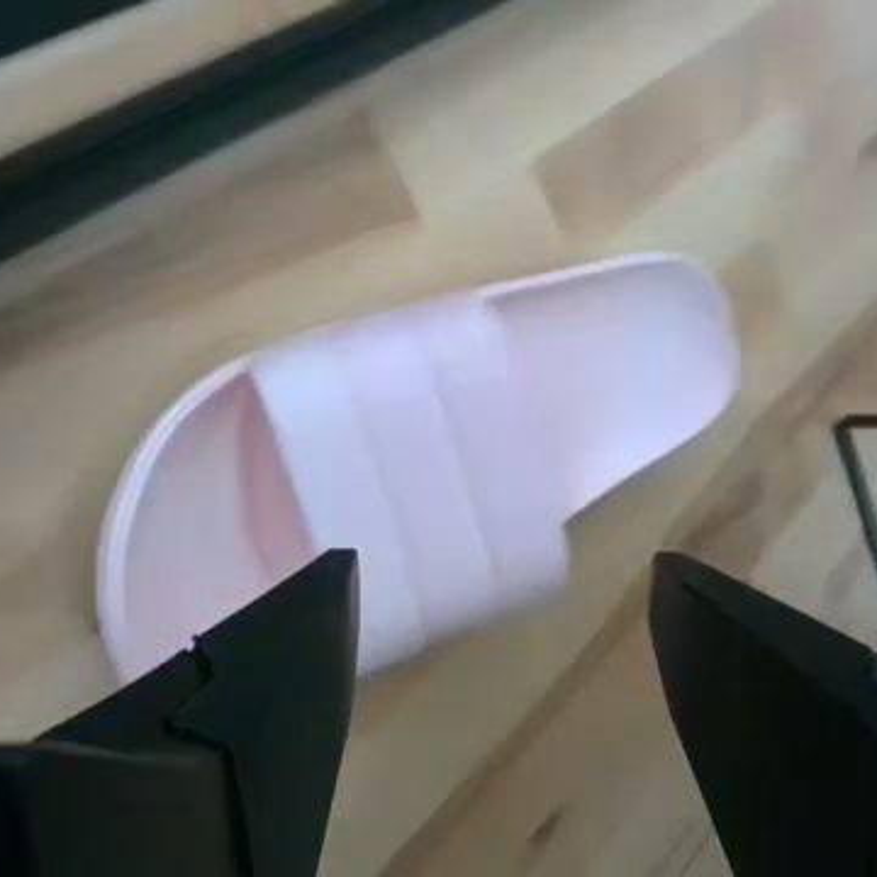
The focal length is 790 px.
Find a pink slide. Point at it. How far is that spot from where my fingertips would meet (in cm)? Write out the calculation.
Where the fingertips would meet: at (508, 584), depth: about 11.0 cm
Pink slide: at (410, 439), depth: about 22.1 cm
Forward = object depth - fingertip depth = 22.1 - 11.0 = 11.1 cm
Right of the fingertips: about -1.7 cm
Down from the fingertips: about -2.1 cm
Total distance = sqrt(forward^2 + right^2 + down^2) = sqrt(11.1^2 + (-1.7)^2 + (-2.1)^2) = 11.4 cm
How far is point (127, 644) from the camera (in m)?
0.206
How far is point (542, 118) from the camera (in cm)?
30.4
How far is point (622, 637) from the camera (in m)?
0.337
